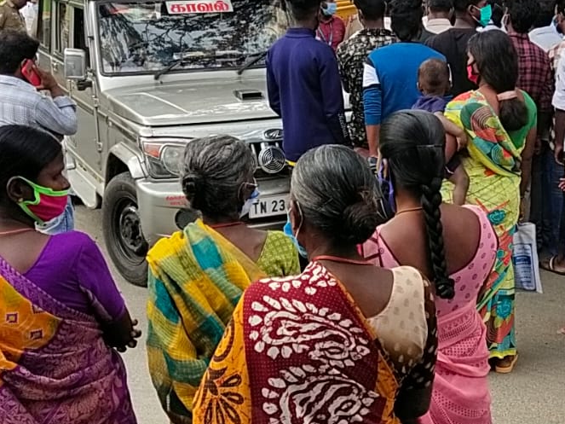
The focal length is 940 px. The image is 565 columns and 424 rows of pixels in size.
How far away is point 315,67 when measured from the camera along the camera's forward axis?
5.33 m

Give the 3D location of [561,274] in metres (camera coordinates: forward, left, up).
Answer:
(6.09, -1.83, -0.41)

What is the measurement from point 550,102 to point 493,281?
7.06 ft

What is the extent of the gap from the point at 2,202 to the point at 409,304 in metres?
1.09

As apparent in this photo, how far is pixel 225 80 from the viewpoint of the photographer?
254 inches

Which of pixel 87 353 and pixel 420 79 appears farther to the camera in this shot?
pixel 420 79

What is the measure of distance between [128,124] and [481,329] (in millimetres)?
3469

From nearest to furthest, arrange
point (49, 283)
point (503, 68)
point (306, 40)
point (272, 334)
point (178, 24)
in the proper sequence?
1. point (272, 334)
2. point (49, 283)
3. point (503, 68)
4. point (306, 40)
5. point (178, 24)

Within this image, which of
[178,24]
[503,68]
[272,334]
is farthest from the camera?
[178,24]

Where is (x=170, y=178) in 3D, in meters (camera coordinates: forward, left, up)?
(5.53, 0.65, 0.20)

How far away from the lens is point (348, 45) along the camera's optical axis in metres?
6.15

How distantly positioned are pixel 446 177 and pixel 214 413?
8.30 feet

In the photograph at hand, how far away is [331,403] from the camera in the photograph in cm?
195

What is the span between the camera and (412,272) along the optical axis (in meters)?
2.12

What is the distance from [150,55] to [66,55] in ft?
2.11

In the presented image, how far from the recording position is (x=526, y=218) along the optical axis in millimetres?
6692

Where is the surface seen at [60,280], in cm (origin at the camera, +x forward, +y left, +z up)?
(236, 54, -16)

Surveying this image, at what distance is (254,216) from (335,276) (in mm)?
3520

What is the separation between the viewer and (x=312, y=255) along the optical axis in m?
2.13

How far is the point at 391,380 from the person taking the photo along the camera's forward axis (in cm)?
204

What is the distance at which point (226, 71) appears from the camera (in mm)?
6563

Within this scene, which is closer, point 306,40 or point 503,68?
point 503,68

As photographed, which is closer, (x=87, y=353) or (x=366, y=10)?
(x=87, y=353)
